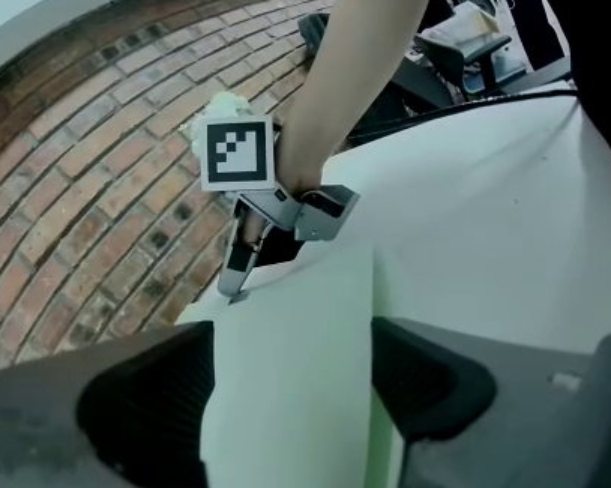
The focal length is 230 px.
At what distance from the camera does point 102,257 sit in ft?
1.141

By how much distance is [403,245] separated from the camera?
0.756 feet

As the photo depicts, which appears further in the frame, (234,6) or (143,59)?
(234,6)

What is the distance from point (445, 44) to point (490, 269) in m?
1.192

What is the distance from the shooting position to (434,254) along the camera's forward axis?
201mm

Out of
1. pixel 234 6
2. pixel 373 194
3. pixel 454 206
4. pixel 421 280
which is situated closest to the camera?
pixel 421 280

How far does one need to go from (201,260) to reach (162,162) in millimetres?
232

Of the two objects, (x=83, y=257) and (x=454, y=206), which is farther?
(x=83, y=257)

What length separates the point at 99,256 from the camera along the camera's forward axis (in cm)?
34.3

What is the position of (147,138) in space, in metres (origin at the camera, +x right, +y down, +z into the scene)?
(-0.338, -0.217, 0.384)

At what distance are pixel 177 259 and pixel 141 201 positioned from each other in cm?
14.2

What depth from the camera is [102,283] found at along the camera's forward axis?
34.8cm

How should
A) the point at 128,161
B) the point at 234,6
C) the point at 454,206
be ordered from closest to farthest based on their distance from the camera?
the point at 454,206
the point at 128,161
the point at 234,6

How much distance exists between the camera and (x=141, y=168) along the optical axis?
38.4 centimetres

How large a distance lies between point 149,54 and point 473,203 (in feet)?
2.284

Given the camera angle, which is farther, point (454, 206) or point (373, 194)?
point (373, 194)

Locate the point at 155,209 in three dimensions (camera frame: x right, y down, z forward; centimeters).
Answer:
(-31.0, -6.4, 40.8)

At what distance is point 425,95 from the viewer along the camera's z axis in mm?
577

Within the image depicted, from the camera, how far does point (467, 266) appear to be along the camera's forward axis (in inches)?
6.80

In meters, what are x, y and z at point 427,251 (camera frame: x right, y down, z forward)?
(0.117, 0.010, 0.208)

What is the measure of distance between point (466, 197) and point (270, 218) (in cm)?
20.3

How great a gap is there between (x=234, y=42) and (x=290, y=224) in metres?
0.657

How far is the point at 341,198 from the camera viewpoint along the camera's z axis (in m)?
0.223
